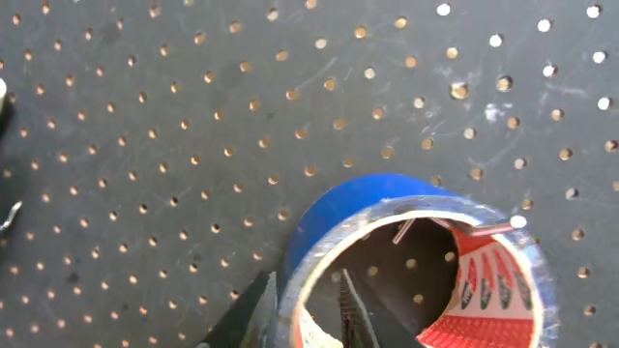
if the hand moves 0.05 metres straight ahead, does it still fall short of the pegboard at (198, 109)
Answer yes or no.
Yes

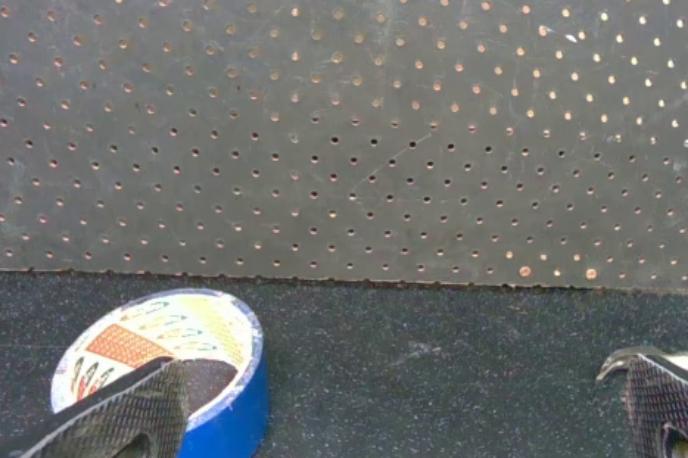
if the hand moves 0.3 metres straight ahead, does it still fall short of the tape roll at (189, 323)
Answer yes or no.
No

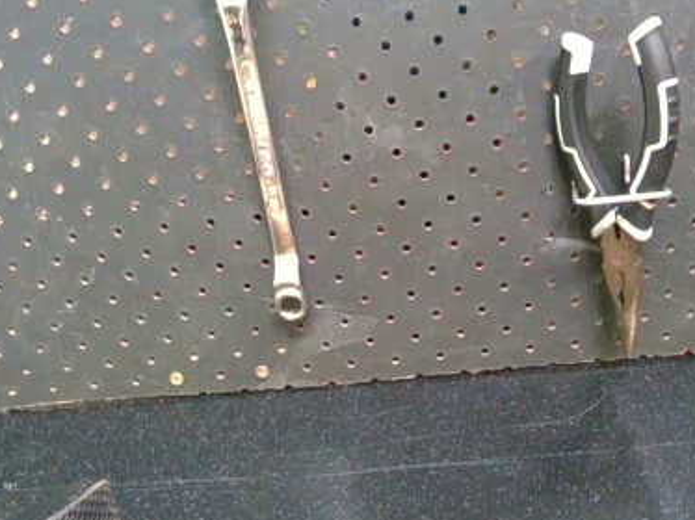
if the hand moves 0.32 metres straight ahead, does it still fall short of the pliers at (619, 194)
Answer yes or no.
No

